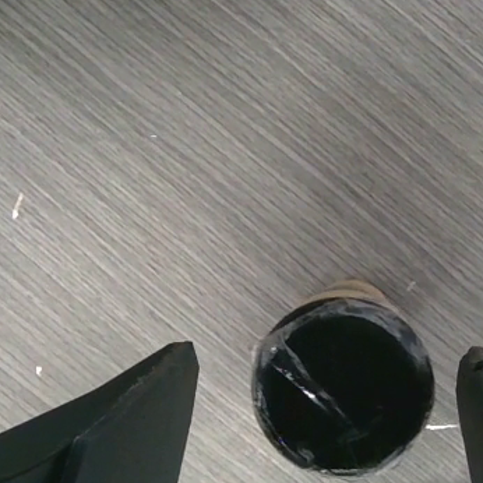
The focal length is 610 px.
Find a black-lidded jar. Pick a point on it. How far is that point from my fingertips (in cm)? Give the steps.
Where the fingertips would meet: pixel (320, 355), depth ≈ 14.9 cm
Black-lidded jar: pixel (342, 383), depth ≈ 13.1 cm
Forward = object depth - fingertip depth = 13.1 - 14.9 = -1.8 cm
Right of the fingertips ≈ 0.5 cm
Down from the fingertips ≈ 0.4 cm
Distance = sqrt(forward^2 + right^2 + down^2) = sqrt((-1.8)^2 + 0.5^2 + 0.4^2) = 1.9 cm
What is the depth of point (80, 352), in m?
0.246
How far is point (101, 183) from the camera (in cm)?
24.0
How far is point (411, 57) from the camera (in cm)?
23.0
